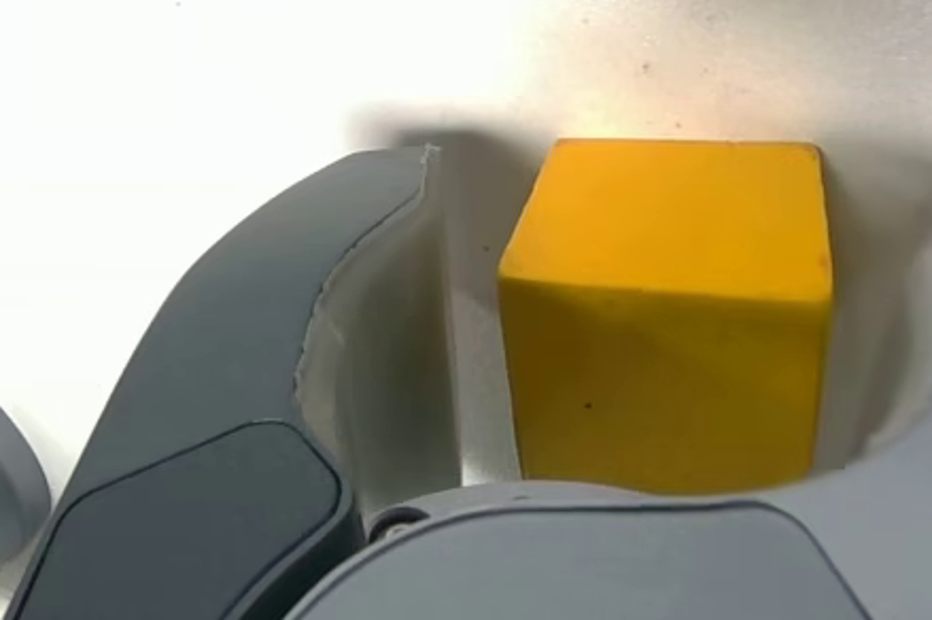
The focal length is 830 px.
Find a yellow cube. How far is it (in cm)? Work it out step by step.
Pixel: (671, 338)
Opposite edges: (503, 313), (832, 320)
Apparent size = √((832 - 503)² + (320 - 313)²) = 329 px
Actual size ≈ 4.0 cm
Distance = focal length × actual size / apparent size = 830 × 4.0 / 329 = 10.1 cm
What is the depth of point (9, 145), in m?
0.18
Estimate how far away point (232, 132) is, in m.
0.16
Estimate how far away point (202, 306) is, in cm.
9.0
